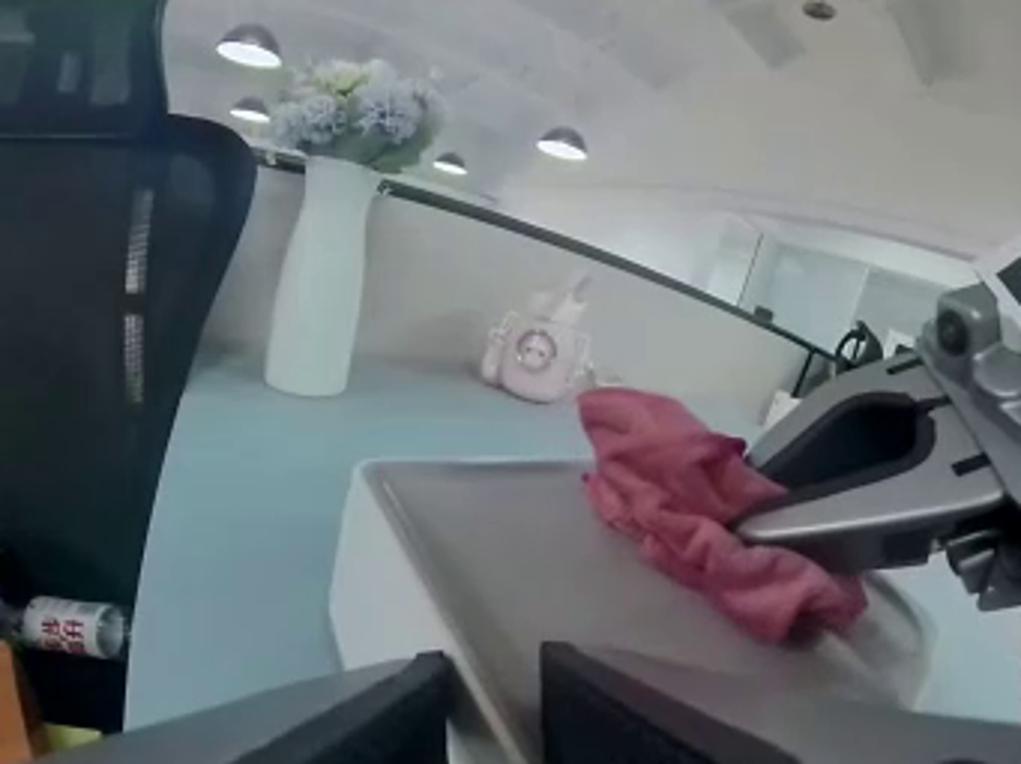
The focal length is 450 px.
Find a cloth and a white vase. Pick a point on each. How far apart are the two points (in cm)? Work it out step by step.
Cloth: at (669, 480), depth ≈ 16.9 cm
White vase: at (315, 304), depth ≈ 43.1 cm
Offset across the image ≈ 27.9 cm
Depth offset = 43.1 - 16.9 = 26.2 cm
Straight-line distance = √(offset across the image² + depth offset²) = √(27.9² + 26.2²) = 38.3 cm
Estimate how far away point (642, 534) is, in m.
0.174
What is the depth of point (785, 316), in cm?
410.8
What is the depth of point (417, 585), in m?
0.124
